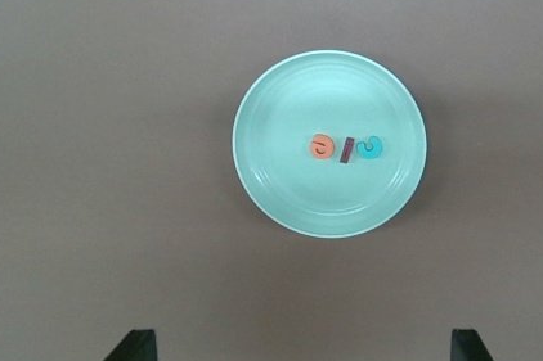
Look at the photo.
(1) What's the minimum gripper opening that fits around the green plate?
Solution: about 19.6 cm
